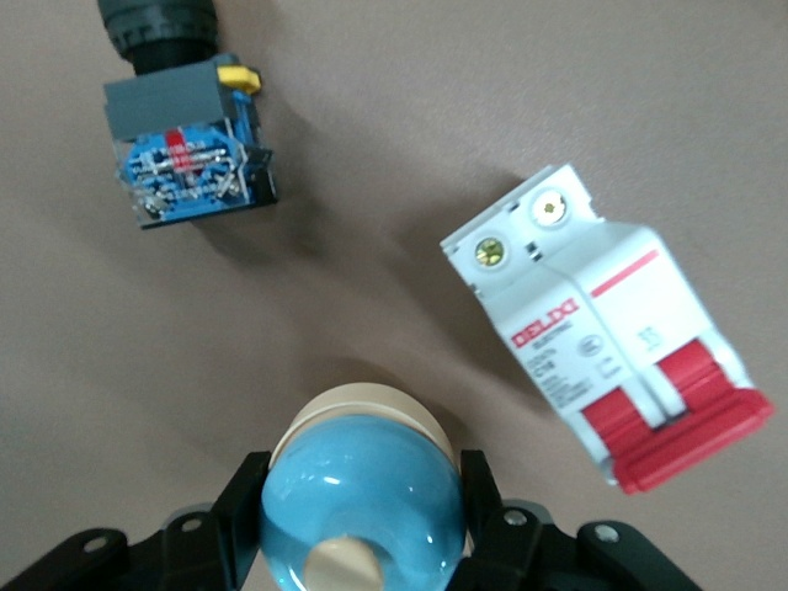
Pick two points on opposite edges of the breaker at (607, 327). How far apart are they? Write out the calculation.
Physical size ~ 3.5 cm
Opposite edges: (532, 378), (683, 277)
Size in pixels = sqrt((683 - 532)**2 + (378 - 277)**2) = 182 px
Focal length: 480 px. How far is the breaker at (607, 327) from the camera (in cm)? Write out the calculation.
Depth = focal length * physical size / size in pixels = 480 * 3.5 / 182 = 9.2 cm
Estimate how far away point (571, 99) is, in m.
0.14
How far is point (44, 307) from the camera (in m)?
0.17
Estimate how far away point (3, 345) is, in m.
0.17
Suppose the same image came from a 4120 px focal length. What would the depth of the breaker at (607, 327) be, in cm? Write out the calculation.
Depth = focal length * physical size / size in pixels = 4120 * 3.5 / 182 = 79.2 cm
